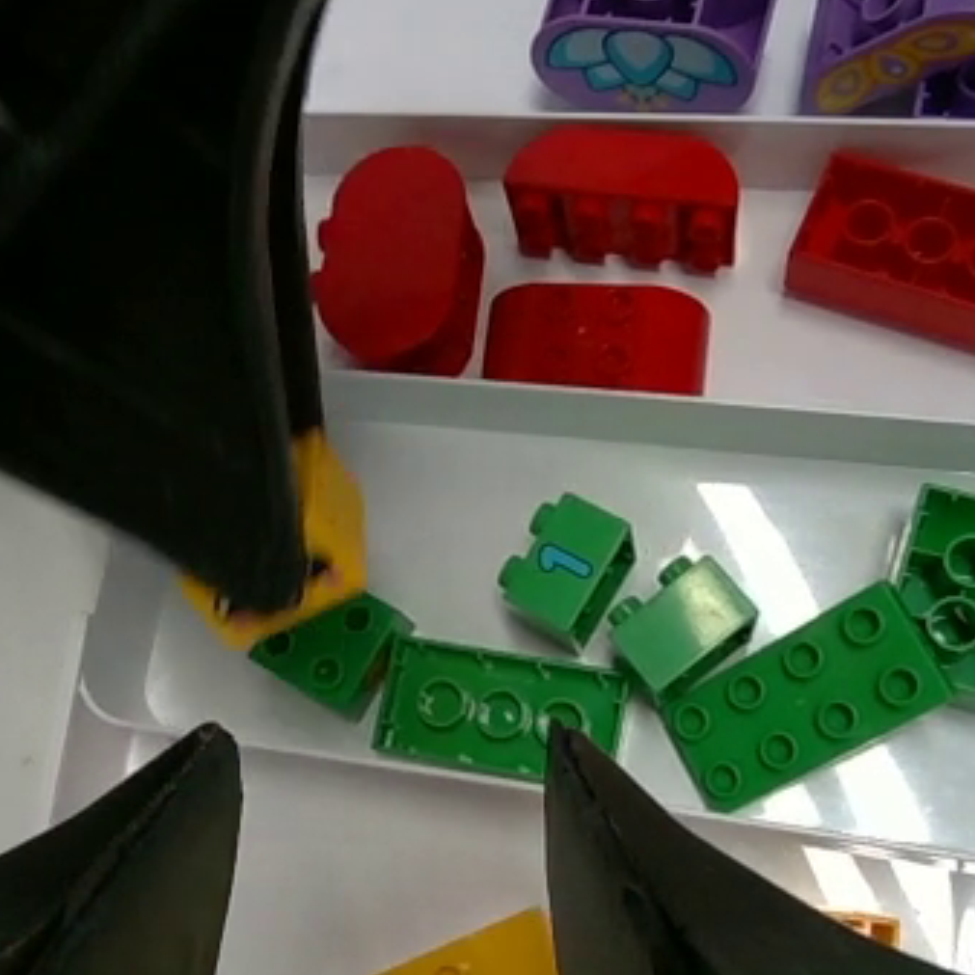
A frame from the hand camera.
Is the gripper's aim off the purple lego at (658,15) by no more than 3 cm? Reply YES or NO. Answer: NO
Is the gripper's aim off the small green lego at (672,640) by no more than 5 cm? Reply YES or NO. Answer: NO
In gripper-forward terms, how far away is the purple lego at (658,15) from the tips? Answer: 23.7 cm
Can you see if the green lego brick at (846,681) is left of the fingertips? Reply YES or NO. Answer: NO
depth of the green lego brick at (846,681) Answer: 26.3 cm
